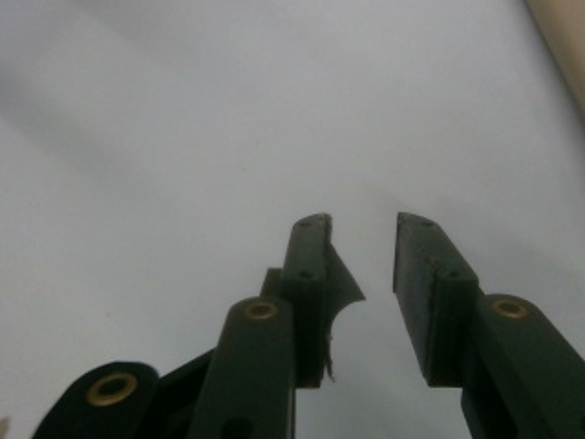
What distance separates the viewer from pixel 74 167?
197mm

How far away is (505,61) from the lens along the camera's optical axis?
0.169m

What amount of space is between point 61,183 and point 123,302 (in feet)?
0.224

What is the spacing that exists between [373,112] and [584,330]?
0.119 metres

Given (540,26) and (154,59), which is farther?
(154,59)

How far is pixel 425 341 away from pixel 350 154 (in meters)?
0.108

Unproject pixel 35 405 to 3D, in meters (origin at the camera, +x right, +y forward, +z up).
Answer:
(-0.103, 0.168, -0.075)

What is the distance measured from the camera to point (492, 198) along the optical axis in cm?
15.4

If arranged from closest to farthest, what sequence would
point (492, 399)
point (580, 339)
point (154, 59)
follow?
1. point (492, 399)
2. point (580, 339)
3. point (154, 59)

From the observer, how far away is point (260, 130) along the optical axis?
183 millimetres

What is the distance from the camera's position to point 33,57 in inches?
8.78

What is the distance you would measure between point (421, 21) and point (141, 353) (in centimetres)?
19.3

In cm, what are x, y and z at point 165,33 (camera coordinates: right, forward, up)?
(-6.5, 21.1, 9.6)

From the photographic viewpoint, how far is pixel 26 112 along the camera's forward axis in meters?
0.213

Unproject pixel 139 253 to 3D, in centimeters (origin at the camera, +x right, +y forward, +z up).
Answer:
(-6.5, 17.8, -1.5)

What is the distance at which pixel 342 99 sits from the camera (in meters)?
0.180

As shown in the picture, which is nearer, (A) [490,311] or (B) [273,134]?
(A) [490,311]

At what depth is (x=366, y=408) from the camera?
5.61 inches

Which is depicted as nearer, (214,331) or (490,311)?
(490,311)

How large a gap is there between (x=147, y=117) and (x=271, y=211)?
80 millimetres

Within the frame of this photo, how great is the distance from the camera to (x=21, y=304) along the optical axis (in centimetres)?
18.3

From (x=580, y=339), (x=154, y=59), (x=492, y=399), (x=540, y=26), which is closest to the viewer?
(x=492, y=399)

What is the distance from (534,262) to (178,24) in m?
0.203
